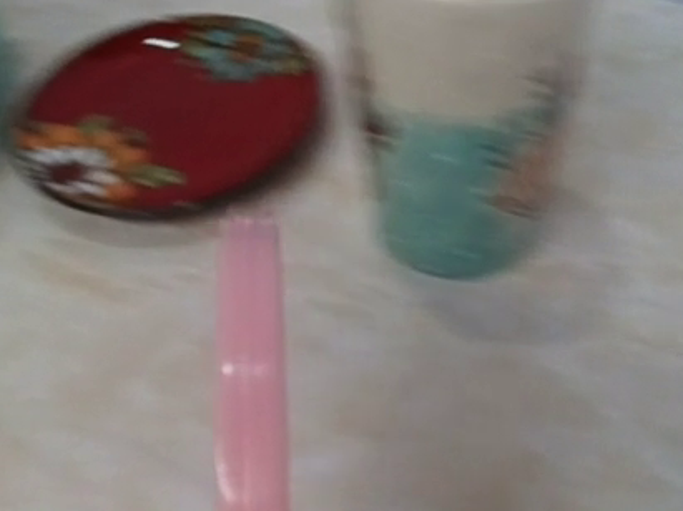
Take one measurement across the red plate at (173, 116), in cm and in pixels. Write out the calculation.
True size: about 15.6 cm
Edge pixels: (21, 167), (315, 69)
Size in pixels = sqrt((315 - 21)^2 + (167 - 69)^2) = 310 px
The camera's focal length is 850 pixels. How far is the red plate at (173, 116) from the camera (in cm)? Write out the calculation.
Depth = focal length * true size / size in pixels = 850 * 15.6 / 310 = 42.8 cm
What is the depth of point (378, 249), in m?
0.36
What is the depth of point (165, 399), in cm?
33.5
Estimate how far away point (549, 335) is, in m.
0.33
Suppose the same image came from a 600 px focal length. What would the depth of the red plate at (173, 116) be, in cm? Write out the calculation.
Depth = focal length * true size / size in pixels = 600 * 15.6 / 310 = 30.2 cm
